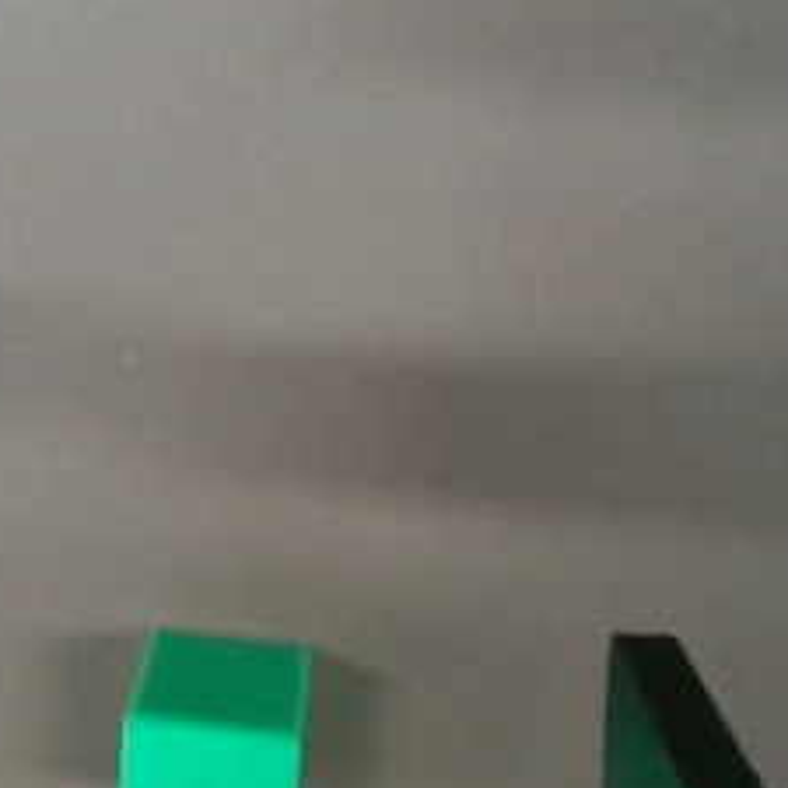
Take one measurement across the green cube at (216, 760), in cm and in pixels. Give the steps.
True size ≈ 3.6 cm
Edge pixels: (122, 751), (303, 769)
Size in pixels = √((303 - 122)² + (769 - 751)²) = 182 px
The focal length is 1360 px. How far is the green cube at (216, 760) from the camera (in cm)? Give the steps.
Distance = focal length × true size / size in pixels = 1360 × 3.6 / 182 = 26.9 cm
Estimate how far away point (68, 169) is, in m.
0.27
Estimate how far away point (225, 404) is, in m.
0.28
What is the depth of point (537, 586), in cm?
28.7
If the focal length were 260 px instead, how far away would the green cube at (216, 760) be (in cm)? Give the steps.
Distance = focal length × true size / size in pixels = 260 × 3.6 / 182 = 5.1 cm
